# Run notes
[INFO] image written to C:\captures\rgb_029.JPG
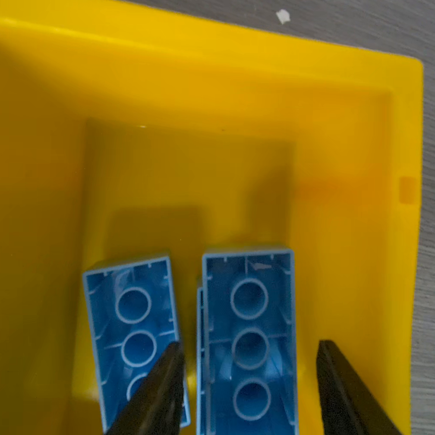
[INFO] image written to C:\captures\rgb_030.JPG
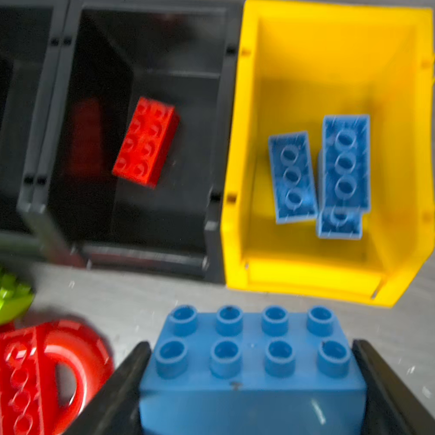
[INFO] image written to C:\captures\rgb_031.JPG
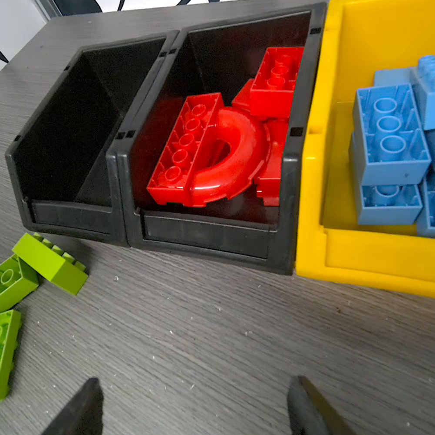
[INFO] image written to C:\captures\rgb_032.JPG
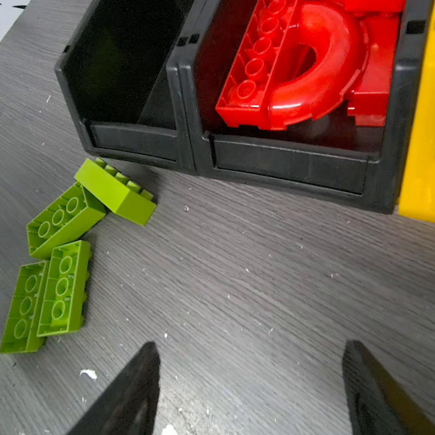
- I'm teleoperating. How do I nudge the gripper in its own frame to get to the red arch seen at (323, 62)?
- Right: 4.3 cm; up: 7.3 cm; forward: 12.1 cm.
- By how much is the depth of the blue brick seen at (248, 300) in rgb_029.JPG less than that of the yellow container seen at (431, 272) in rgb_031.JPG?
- 4.2 cm.
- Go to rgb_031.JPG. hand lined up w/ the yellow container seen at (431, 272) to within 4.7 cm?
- Nope.
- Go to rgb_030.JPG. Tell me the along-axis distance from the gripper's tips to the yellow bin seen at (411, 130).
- 11.1 cm.
